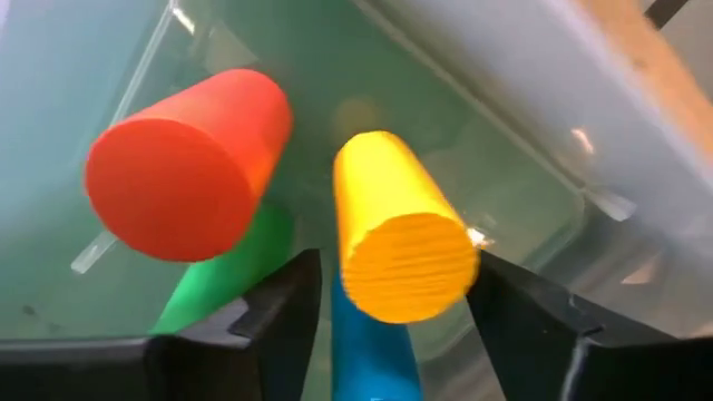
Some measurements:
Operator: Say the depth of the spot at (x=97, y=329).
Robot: 6.4 inches
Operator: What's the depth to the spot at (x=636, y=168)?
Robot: 5.4 inches
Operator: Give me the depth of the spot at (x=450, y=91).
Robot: 4.9 inches
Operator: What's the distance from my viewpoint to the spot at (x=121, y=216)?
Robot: 2.6 inches
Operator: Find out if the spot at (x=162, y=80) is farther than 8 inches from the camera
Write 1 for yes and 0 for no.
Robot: 0
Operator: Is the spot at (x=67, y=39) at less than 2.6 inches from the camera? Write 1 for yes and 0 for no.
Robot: 0
